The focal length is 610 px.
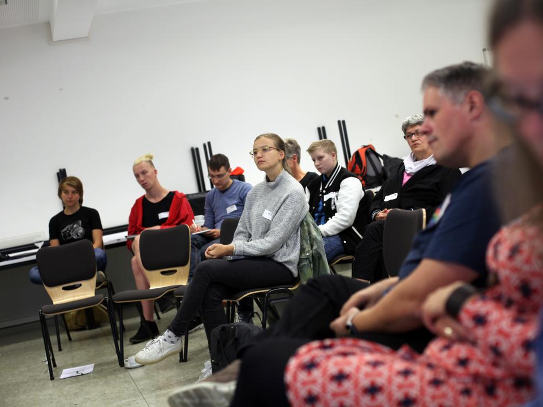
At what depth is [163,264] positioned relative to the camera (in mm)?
4193

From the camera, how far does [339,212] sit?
4129 mm

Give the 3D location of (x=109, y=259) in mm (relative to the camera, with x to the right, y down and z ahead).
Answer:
(-1732, 595, 6478)

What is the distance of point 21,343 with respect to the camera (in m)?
5.31

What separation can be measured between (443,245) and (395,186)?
8.79 feet

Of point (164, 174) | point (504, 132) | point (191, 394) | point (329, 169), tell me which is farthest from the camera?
point (164, 174)

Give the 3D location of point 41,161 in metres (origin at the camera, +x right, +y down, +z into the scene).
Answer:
(-2.54, -0.47, 6.69)

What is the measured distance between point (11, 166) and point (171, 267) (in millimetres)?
3340

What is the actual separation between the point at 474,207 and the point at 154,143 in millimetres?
6024

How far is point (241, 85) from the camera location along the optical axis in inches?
286

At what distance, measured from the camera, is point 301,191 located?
3.34m

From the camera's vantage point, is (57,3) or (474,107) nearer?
(474,107)

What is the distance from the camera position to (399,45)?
7772 mm

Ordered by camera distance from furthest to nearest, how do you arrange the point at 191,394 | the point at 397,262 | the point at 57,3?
the point at 57,3 → the point at 397,262 → the point at 191,394

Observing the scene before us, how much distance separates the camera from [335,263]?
13.1ft

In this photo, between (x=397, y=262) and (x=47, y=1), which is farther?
(x=47, y=1)

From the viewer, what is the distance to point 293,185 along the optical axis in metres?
3.37

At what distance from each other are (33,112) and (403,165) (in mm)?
4480

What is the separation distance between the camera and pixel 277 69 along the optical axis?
24.2ft

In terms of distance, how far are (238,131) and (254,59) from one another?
0.90 metres

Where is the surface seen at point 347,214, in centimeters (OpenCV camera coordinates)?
(51, 7, 409)

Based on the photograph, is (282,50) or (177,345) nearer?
(177,345)

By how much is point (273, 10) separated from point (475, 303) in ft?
22.5
